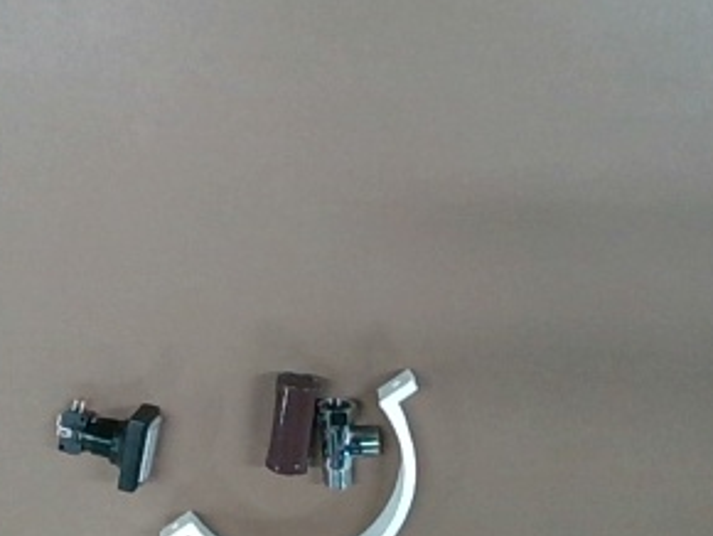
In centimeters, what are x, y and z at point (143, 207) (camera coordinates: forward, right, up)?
(58.9, -13.4, 3.8)

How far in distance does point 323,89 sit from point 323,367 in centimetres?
17.8

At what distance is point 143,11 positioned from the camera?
1.855ft

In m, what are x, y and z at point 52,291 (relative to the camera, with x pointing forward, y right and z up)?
(0.593, -0.195, -0.015)

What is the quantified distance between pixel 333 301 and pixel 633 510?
0.827 feet

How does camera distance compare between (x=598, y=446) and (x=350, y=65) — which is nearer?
(x=350, y=65)

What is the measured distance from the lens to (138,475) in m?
0.596

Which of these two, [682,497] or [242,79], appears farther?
[682,497]

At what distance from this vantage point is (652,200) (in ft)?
2.046

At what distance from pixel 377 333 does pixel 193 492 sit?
0.539ft

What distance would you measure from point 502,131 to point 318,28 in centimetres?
13.0

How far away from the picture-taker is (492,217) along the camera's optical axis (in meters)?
0.614

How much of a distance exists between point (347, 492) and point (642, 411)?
0.663 feet

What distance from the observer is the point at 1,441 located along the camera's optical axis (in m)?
0.609

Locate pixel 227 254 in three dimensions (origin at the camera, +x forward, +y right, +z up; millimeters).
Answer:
(601, -83, 8)

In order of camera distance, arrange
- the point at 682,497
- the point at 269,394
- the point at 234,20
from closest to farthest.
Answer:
the point at 234,20, the point at 269,394, the point at 682,497

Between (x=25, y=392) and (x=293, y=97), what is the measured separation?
25.8cm

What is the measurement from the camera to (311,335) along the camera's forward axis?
0.618m

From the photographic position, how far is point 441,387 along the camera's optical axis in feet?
2.080

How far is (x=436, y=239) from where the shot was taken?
0.614 m

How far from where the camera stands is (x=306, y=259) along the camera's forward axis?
607 mm

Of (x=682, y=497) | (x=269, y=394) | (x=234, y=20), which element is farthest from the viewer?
(x=682, y=497)

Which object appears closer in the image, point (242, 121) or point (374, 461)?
point (242, 121)
